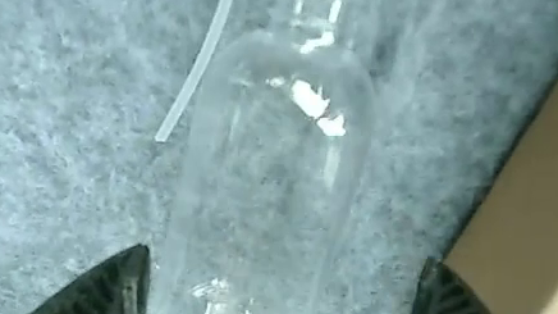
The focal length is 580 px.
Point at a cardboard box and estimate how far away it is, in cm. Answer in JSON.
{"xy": [524, 251], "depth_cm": 13.7}
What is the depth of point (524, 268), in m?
0.135
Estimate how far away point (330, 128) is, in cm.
15.4
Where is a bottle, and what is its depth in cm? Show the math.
Position in the image: (284, 105)
Endpoints: (181, 179), (345, 220)
Size in the image = sqrt((345 - 181)^2 + (220 - 179)^2) = 169 px
Real size: about 4.8 cm
Depth = focal length * real size / size in the image = 580 * 4.8 / 169 = 16.5 cm
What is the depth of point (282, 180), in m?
0.158
